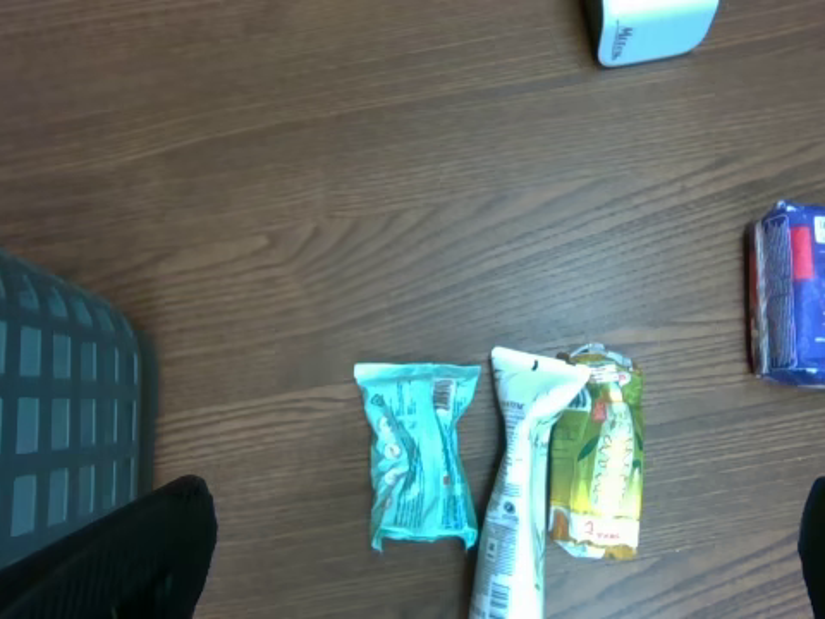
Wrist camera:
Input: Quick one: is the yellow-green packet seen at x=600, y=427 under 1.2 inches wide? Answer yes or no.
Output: No.
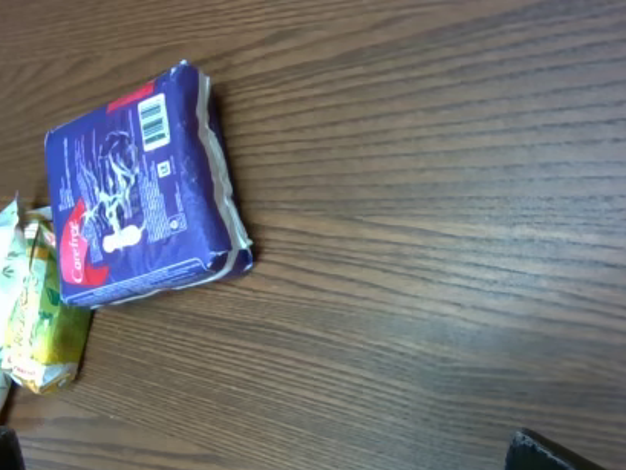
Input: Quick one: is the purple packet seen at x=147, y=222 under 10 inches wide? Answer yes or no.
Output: Yes.
